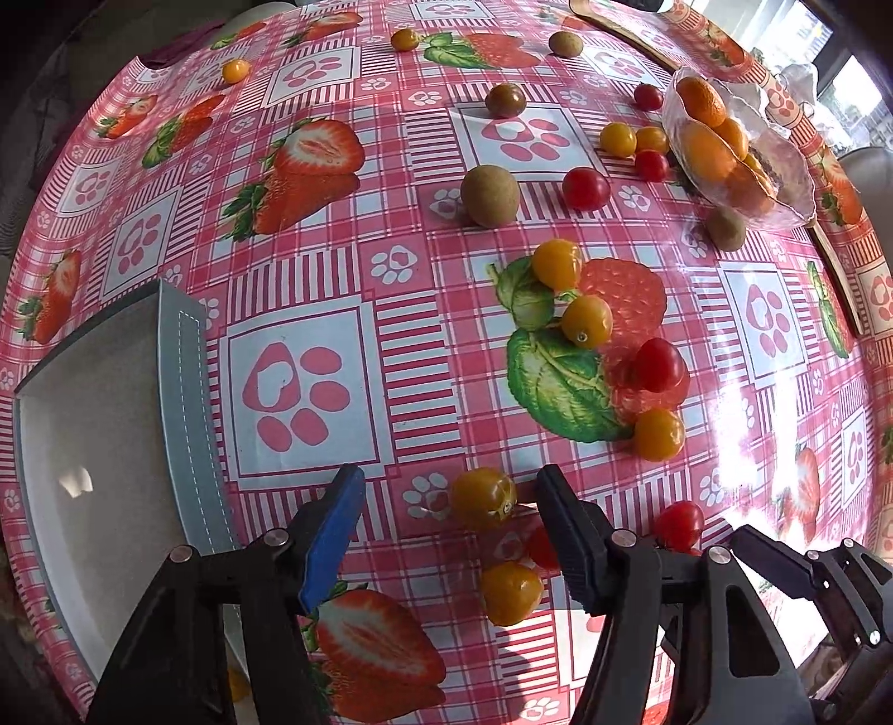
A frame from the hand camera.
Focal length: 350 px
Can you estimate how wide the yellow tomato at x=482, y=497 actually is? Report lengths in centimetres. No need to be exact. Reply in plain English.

The estimated width of the yellow tomato at x=482, y=497 is 2 centimetres.

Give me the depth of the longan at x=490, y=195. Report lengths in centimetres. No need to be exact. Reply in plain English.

The distance from the camera to the longan at x=490, y=195 is 12 centimetres.

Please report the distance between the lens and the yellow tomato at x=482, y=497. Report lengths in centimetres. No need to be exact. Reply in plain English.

The camera sees the yellow tomato at x=482, y=497 at a depth of 11 centimetres.

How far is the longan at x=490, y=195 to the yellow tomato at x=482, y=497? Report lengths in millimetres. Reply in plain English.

The straight-line distance between the longan at x=490, y=195 and the yellow tomato at x=482, y=497 is 112 millimetres.

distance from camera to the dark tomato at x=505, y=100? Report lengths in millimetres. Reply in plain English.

From where the picture was taken, the dark tomato at x=505, y=100 is about 139 millimetres away.

